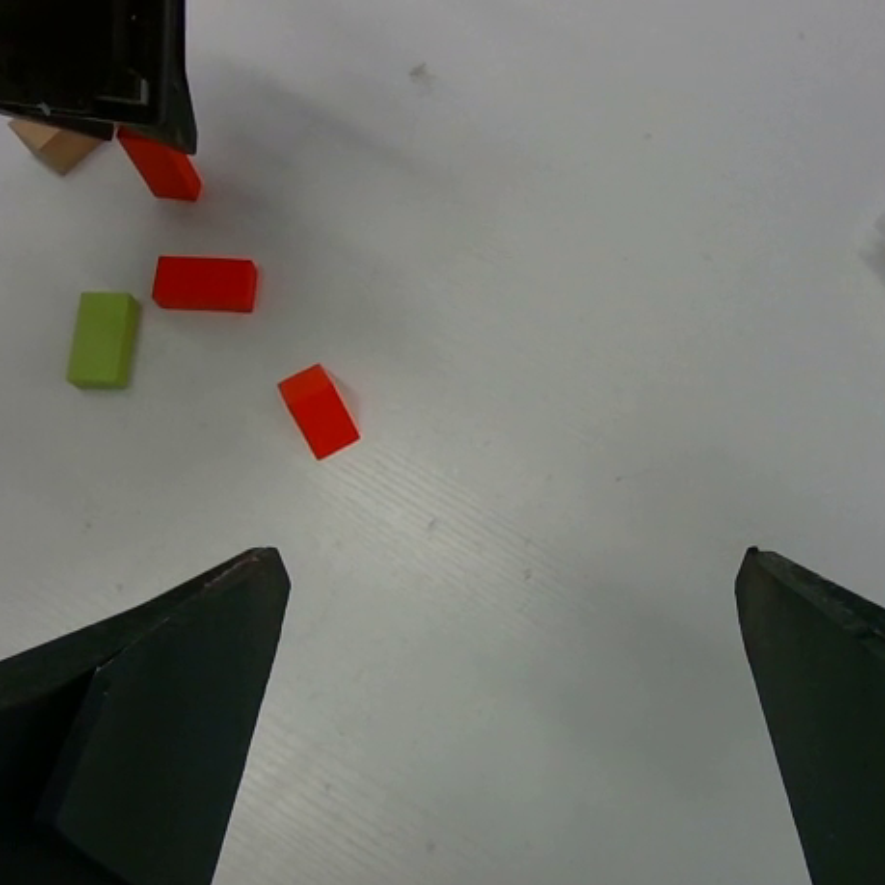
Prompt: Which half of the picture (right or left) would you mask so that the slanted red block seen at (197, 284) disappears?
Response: Left

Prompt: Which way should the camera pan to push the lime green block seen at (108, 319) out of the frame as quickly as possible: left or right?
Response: Right

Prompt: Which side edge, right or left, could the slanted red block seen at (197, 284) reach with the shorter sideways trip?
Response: Left

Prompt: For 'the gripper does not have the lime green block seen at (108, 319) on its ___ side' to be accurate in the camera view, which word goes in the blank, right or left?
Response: Right

